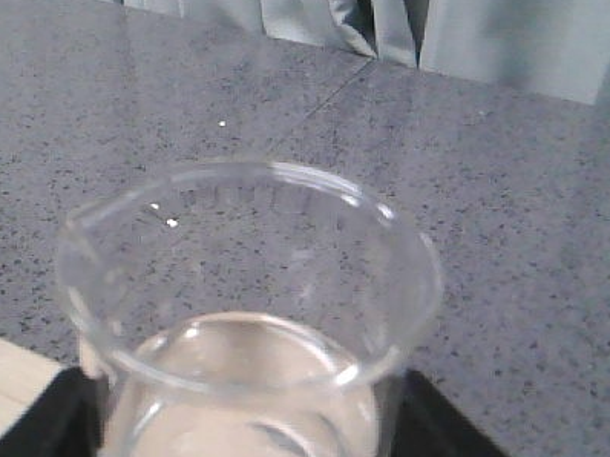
the spot at pixel <203, 424> depth value: 9.7 cm
line length the spot at pixel <132, 8> to the spot at pixel <462, 69>: 24.5 cm
depth at the spot at pixel <132, 8>: 54.7 cm
farther target (the spot at pixel <150, 6>, the spot at pixel <462, 69>): the spot at pixel <150, 6>
the spot at pixel <492, 319> distance from viewpoint: 28.0 cm
further back: the spot at pixel <520, 428> or the spot at pixel <518, 94>: the spot at pixel <518, 94>
distance from the spot at pixel <203, 424> to the spot at pixel <520, 428>: 16.4 cm
